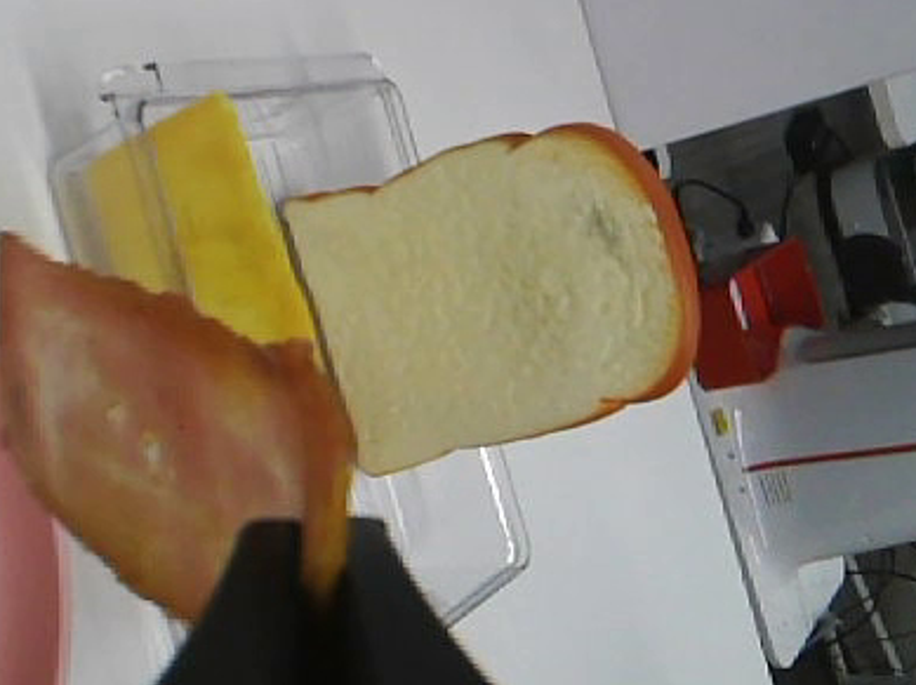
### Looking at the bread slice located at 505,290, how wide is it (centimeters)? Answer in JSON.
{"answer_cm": 13.0}

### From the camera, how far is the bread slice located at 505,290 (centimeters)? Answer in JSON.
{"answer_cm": 38.3}

